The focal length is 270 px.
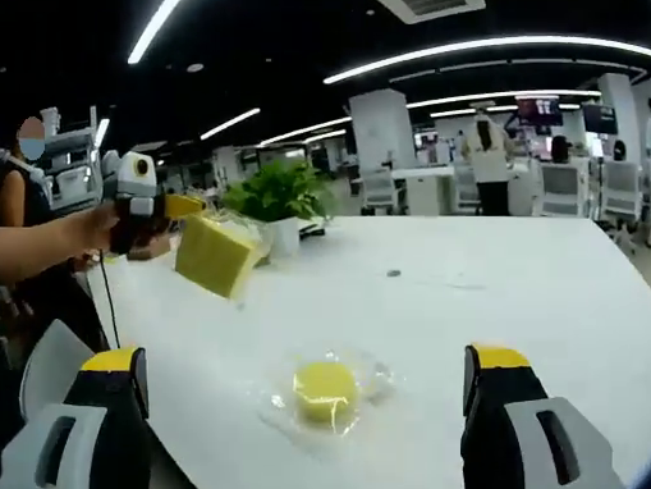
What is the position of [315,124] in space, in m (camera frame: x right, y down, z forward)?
(-0.190, -2.559, 5.405)

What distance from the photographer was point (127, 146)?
4131mm

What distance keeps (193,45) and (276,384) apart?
3551 millimetres

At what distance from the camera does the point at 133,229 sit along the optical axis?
11.99 inches

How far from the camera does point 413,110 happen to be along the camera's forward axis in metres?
5.579

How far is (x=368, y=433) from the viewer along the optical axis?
0.252 meters

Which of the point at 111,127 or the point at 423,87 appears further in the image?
the point at 423,87

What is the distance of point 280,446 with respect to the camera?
24.7 centimetres

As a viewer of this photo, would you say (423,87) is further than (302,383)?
Yes

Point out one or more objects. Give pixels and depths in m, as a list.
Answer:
- bagged yellow block [216,255]: 0.275 m
- worktop [508,301]: 0.429 m
- small yellow block [324,388]: 0.292 m

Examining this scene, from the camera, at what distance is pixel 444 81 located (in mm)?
4813

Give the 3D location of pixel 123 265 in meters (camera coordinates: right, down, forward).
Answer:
(-1.084, 0.128, 1.164)

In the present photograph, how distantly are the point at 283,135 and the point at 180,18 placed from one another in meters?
3.709

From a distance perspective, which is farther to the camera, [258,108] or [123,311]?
[258,108]

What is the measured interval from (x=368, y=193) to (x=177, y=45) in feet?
10.379

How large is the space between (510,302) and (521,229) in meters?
0.487

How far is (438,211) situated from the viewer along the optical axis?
9.848 ft

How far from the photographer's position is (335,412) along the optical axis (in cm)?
27.5
